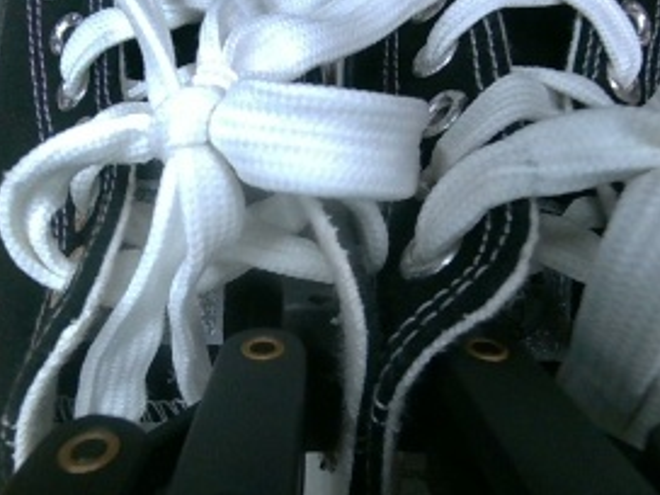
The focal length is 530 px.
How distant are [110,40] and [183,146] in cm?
3.6

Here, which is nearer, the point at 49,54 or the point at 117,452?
the point at 117,452

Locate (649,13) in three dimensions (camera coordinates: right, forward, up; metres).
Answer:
(0.061, 0.106, 0.045)

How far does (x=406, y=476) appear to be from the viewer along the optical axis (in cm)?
8.1

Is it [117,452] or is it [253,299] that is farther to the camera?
[253,299]

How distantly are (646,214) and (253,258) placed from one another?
59 millimetres

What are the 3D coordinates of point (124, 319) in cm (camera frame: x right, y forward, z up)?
(-3.4, 8.4, -1.2)

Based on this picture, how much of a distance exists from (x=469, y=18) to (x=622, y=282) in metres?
0.053

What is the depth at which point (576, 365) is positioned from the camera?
0.085 metres

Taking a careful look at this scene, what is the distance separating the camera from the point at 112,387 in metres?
0.088

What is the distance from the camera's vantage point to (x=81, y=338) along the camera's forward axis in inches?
3.41

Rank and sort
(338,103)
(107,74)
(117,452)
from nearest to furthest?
(117,452), (338,103), (107,74)

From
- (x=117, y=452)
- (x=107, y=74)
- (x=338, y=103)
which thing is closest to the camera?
(x=117, y=452)

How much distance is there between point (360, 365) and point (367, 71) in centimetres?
5.4

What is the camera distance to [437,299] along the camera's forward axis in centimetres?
8.1

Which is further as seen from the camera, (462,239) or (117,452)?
(462,239)

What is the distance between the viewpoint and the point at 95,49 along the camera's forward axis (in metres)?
0.097

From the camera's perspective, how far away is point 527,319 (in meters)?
0.094

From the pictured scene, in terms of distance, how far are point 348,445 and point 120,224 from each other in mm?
52

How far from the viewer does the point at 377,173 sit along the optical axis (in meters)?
0.079

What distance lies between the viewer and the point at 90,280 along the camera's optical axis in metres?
0.087

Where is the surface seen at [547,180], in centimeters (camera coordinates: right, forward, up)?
(3.2, 8.2, 1.0)
